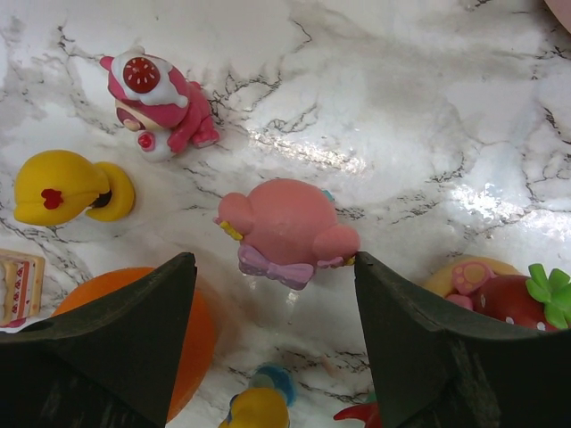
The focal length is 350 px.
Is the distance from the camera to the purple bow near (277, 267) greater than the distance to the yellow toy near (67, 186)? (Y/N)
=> N
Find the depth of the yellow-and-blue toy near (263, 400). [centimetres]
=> Depth: 15.0cm.
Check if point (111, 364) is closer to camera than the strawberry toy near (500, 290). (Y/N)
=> Y
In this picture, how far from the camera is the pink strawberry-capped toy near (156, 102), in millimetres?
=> 145mm or so.
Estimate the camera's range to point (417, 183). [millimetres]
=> Maybe 173mm.
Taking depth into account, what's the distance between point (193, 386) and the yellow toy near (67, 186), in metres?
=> About 0.108m, straight-line.
